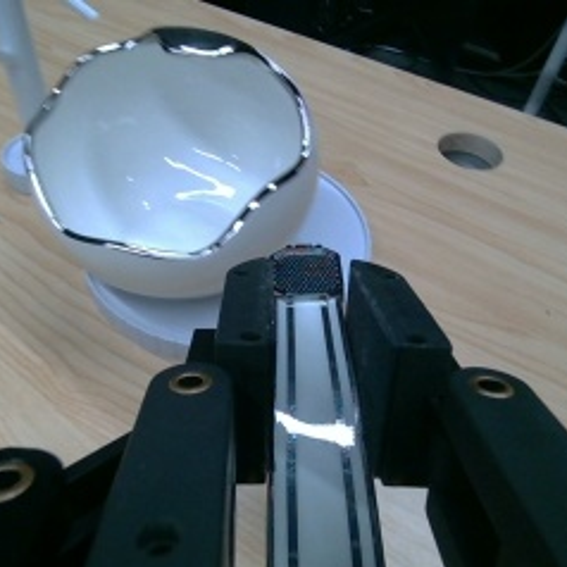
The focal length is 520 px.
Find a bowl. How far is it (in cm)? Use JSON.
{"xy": [172, 158], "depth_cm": 30.1}
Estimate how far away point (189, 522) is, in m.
0.050
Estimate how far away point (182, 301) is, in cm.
27.0
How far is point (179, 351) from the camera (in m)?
0.255
